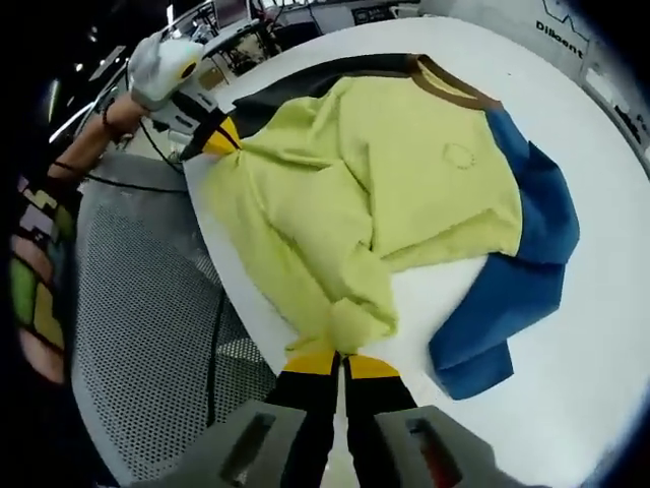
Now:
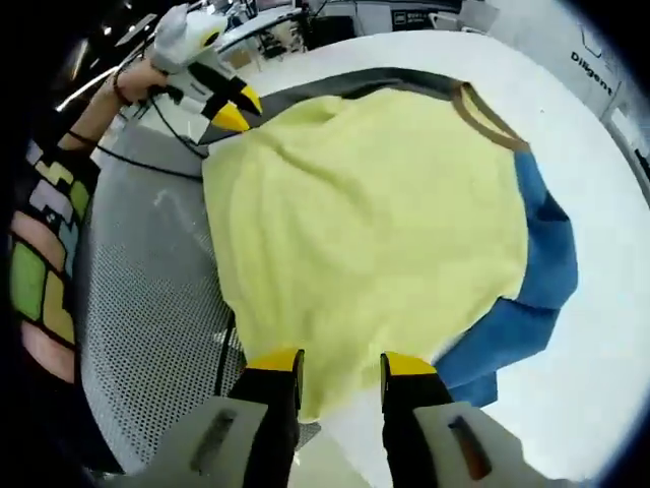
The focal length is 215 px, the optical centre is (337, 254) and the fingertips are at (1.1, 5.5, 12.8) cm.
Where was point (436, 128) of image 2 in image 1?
[404, 104]
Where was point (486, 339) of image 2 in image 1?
[490, 302]
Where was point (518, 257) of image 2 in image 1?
[513, 210]
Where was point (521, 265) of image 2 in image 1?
[517, 218]
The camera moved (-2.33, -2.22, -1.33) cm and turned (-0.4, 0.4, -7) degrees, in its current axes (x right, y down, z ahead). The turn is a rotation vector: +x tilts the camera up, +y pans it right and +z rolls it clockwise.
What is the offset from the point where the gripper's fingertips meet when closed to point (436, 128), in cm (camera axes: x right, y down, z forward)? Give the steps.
In image 1: (404, 104)
Lens distortion: too large to triangulate
Depth by eye ≈ 21.2 cm
Right of the camera ≈ 12.2 cm
Down from the camera ≈ -15.5 cm
From the fingertips = (right, down, depth) − fingertips = (12.2, -15.5, 21.2) − (1.1, 5.5, 12.8) = (11.1, -21.0, 8.4) cm
Is that point where the fingertips would close? no
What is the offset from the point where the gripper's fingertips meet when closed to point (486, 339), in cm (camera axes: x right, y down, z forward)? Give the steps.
In image 1: (490, 302)
Lens distortion: too large to triangulate
Depth by eye ≈ 13.7 cm
Right of the camera ≈ 12.5 cm
Down from the camera ≈ 7.1 cm
From the fingertips = (right, down, depth) − fingertips = (12.5, 7.1, 13.7) − (1.1, 5.5, 12.8) = (11.4, 1.6, 0.9) cm
Is that point where the fingertips would close? no
